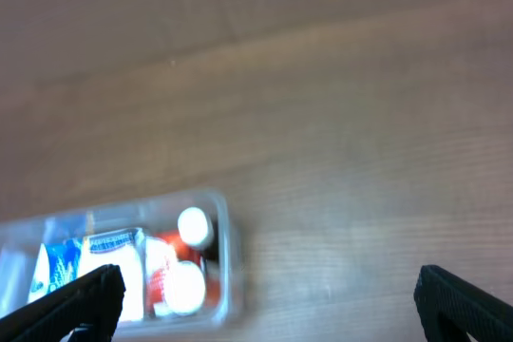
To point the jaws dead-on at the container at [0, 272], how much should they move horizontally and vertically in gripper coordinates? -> left 13.0 in, then down 7.9 in
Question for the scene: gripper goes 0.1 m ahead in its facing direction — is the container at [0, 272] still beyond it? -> yes
